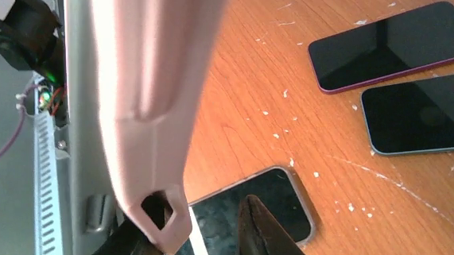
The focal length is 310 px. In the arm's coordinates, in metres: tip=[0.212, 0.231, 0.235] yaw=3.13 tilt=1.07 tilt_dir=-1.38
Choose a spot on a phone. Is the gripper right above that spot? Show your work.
Phone: pixel (412, 41)
Where the gripper would land: (204, 206)
Gap right in the picture ≈ 0.150 m
Gap up in the picture ≈ 0.194 m
Picture right, in the arm's axes = (cos(yaw), sin(yaw)) = (cos(3.13), sin(3.13)) = (-1.000, 0.012)
Picture up, in the arm's axes = (-sin(yaw), cos(yaw)) = (-0.012, -1.000)
Move = gap right * picture right + gap up * picture up = 0.150 * (-1.000, 0.012) + 0.194 * (-0.012, -1.000) = (-0.152, -0.192) m
Target = tip + move = (0.212, 0.231) + (-0.152, -0.192) = (0.060, 0.039) m
Length of the move = sqrt((-0.152)^2 + (-0.192)^2) = 0.245 m
Lined up (within 0.02 m)? 0.245 >= 0.02, so no
